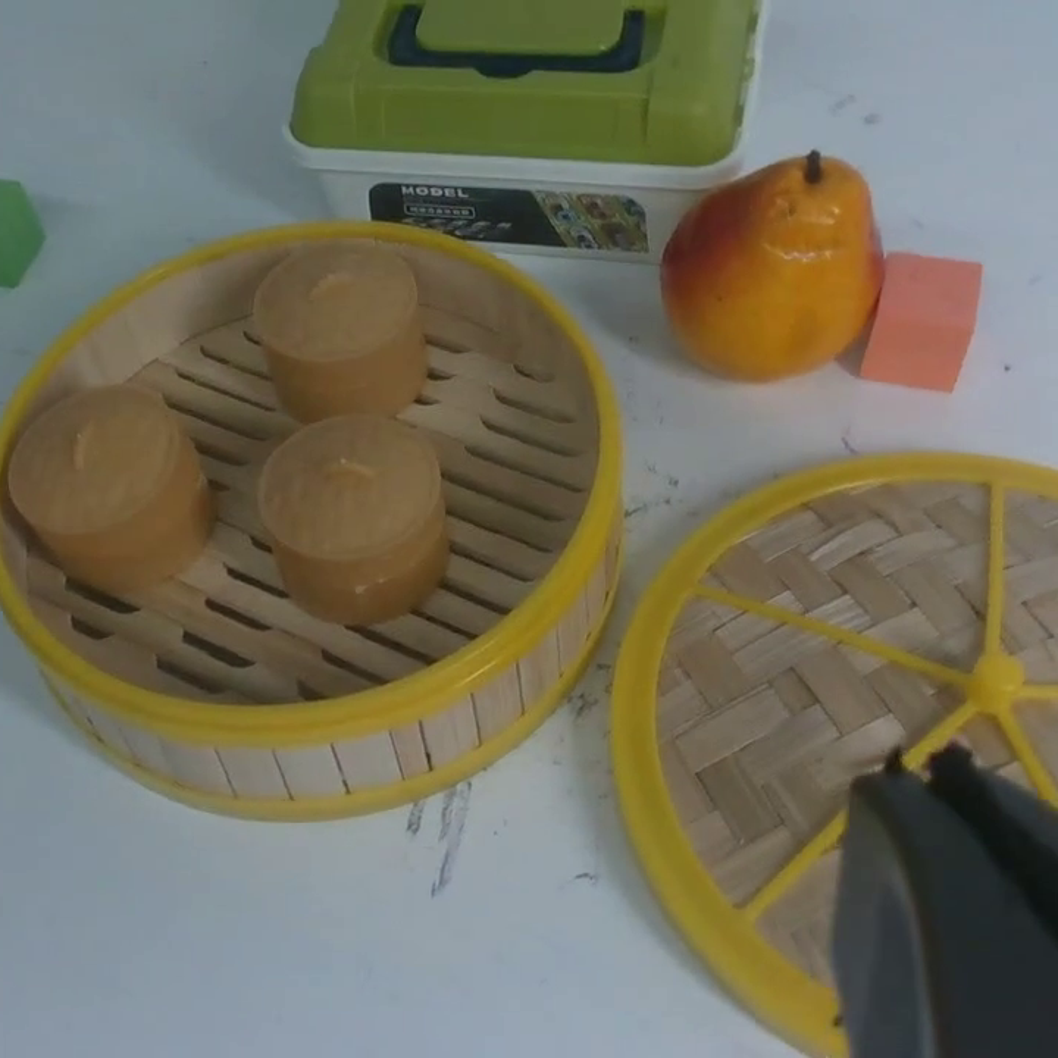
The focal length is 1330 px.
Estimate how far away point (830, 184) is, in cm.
47.1
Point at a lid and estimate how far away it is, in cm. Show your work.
Location: (350, 490)
Endpoints: (259, 502), (439, 472)
Size in pixels = √((439 − 259)² + (502 − 472)²) = 182 px
True size ≈ 6.0 cm
Depth = focal length × true size / size in pixels = 1330 × 6.0 / 182 = 43.8 cm
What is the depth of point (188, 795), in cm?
44.7
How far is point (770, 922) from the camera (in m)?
0.388
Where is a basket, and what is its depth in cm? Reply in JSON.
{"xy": [278, 714], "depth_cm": 40.2}
